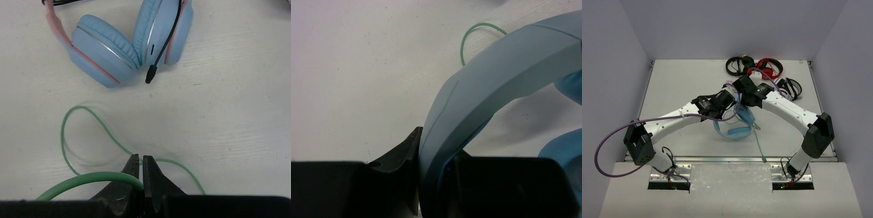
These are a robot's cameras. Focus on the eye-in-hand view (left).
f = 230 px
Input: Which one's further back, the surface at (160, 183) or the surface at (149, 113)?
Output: That's the surface at (149, 113).
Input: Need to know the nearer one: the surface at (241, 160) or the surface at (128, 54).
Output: Looks like the surface at (128, 54).
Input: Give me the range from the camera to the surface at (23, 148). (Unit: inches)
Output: The camera is 12.8 inches from the surface at (23, 148).
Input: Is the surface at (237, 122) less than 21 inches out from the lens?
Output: Yep.
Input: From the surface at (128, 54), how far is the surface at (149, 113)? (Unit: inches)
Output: Just about 3.9 inches.
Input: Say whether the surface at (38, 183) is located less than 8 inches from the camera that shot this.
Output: Nope.
